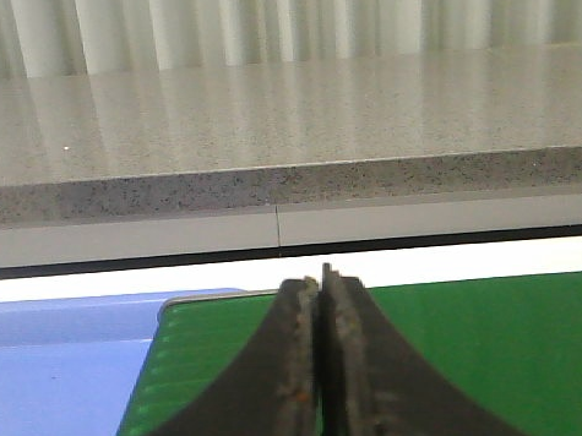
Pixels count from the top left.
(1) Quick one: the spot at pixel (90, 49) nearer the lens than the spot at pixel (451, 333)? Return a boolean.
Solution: False
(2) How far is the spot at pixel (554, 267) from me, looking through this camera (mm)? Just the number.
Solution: 527
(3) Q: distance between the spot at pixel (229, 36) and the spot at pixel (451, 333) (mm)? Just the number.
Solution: 828
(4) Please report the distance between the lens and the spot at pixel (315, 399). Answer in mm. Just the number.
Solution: 100
